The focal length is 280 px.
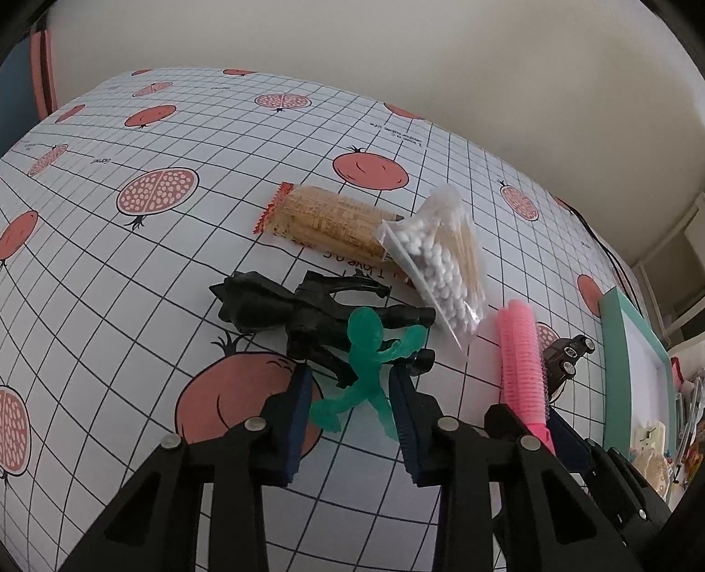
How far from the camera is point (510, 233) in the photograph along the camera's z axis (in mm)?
247

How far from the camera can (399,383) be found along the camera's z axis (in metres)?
0.10

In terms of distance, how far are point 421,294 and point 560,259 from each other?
23.8 centimetres

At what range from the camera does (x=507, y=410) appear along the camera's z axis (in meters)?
0.11

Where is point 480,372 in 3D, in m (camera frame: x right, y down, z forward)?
(0.078, 0.052, 0.153)

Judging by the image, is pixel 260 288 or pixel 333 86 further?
pixel 333 86

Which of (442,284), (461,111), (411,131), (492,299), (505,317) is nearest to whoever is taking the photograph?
(442,284)

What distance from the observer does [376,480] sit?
0.11 meters

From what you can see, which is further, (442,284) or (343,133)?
(343,133)

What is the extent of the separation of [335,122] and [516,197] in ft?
0.79

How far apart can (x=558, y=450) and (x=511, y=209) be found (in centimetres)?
25.8

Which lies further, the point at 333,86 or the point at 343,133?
the point at 333,86

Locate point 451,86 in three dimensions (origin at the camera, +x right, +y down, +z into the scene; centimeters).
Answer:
(16.8, -34.0, 36.6)

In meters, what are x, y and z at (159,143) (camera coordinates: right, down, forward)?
(-0.190, -0.146, 0.204)

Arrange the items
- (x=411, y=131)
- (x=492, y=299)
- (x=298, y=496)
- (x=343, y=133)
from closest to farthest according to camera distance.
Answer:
(x=298, y=496) < (x=492, y=299) < (x=343, y=133) < (x=411, y=131)

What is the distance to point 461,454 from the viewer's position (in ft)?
0.20

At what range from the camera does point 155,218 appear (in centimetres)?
15.5

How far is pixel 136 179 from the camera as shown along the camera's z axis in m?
0.17

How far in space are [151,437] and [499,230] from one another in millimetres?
305

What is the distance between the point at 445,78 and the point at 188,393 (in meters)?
0.53

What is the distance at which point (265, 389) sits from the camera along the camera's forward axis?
120 mm

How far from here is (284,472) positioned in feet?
0.20

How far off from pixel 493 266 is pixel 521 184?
0.726 ft
